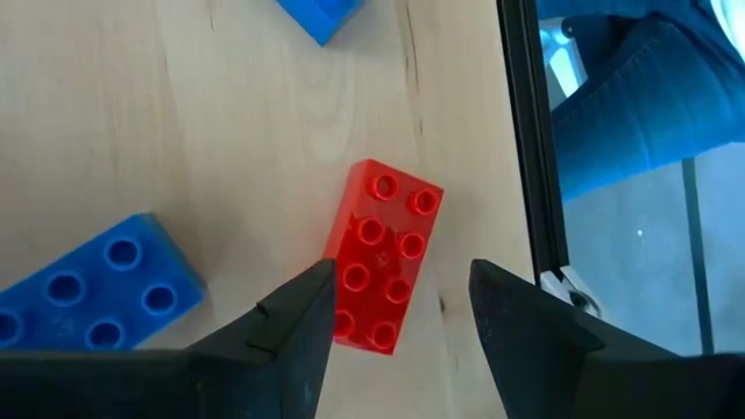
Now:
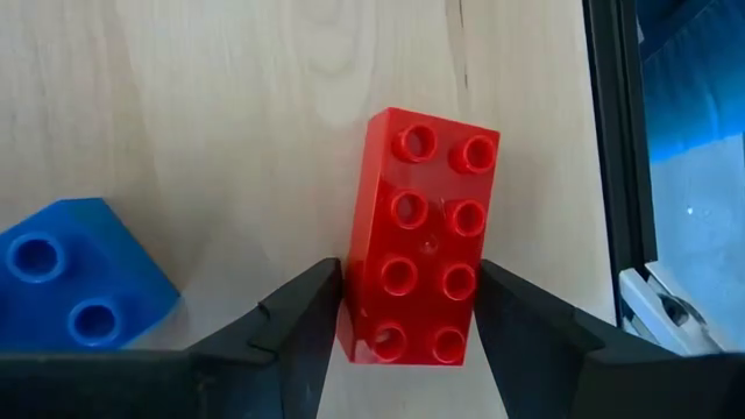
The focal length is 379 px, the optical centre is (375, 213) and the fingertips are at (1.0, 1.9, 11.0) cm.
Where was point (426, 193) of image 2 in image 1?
[385, 221]
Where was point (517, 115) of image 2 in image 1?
[460, 162]
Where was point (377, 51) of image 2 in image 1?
[356, 111]
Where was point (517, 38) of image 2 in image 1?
[459, 106]
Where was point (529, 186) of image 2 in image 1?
[470, 214]
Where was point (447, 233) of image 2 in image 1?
[395, 254]
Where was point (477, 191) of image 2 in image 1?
[422, 227]
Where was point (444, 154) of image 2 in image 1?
[402, 197]
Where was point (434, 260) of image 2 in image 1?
[384, 272]
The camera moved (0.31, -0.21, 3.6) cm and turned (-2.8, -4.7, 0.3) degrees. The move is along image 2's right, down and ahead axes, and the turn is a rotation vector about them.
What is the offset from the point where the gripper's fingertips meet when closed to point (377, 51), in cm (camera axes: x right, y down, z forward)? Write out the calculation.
In image 1: (356, 111)
Lens distortion: small
Corrected for the turn = (356, 111) rotated by (2.8, 4.7, -0.3) degrees = (386, 91)
Shift in y = 91 - 51 = 40 px
Pixels from centre = 91 - 213 = -122 px
Depth = (focal length * move down - pixels from centre * move ahead) / shift = (379 * (-0.21) - (-122) * 3.6) / 40 = (-79.59 - (-439.2)) / 40 = 359.61 / 40 = 9.0 cm
Right of the camera = (x - centre x) * depth / focal length = (377 - 375) * 9.0 / 379 = 0.0 cm
Down from the camera = (y - centre y) * depth / focal length = (51 - 213) * 9.0 / 379 = -3.8 cm
Offset = (right, down, depth) - fingertips = (0.0, -3.8, 9.0) - (1.0, 1.9, 11.0) = (-1.0, -5.7, -2.0) cm
Is that point where the fingertips would close? no
